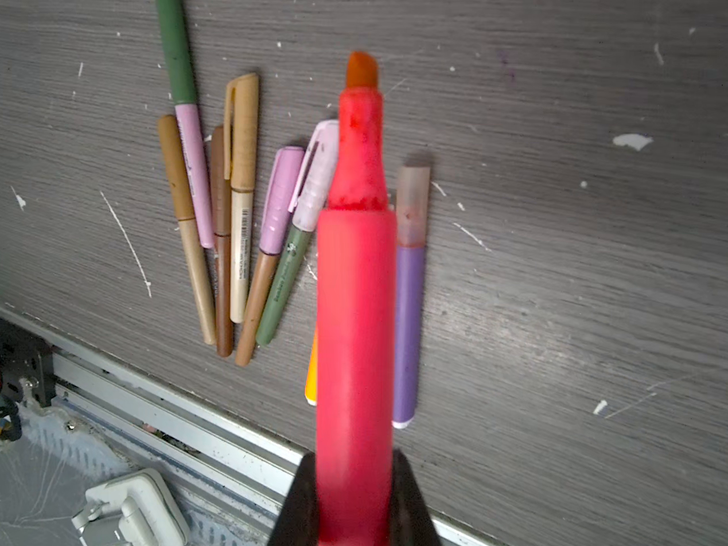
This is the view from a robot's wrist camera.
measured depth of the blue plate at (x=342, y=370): not in this picture
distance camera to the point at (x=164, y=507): 30.8 cm
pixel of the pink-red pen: (x=354, y=284)
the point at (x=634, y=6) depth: 14.4 cm
